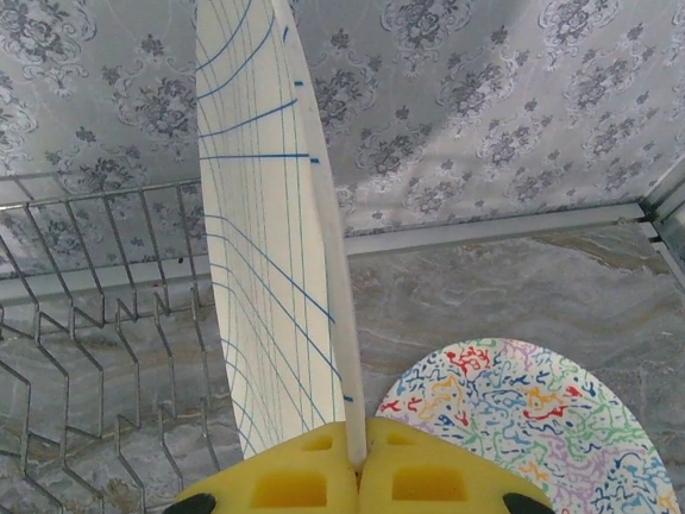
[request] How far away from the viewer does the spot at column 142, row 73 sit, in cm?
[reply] 29.6 cm
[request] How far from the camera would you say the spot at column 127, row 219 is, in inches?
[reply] 15.9 in
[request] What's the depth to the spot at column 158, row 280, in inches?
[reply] 16.9 in
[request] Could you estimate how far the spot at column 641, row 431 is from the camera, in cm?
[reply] 38.2 cm
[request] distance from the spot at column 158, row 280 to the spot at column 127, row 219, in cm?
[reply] 6.2 cm
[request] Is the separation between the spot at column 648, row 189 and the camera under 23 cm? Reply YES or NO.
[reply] NO
